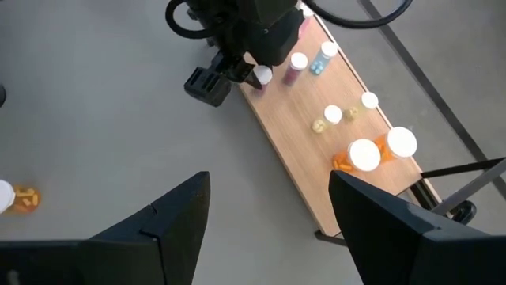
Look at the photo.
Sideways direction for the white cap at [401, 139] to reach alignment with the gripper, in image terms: left.
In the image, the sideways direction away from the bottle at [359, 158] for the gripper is left.
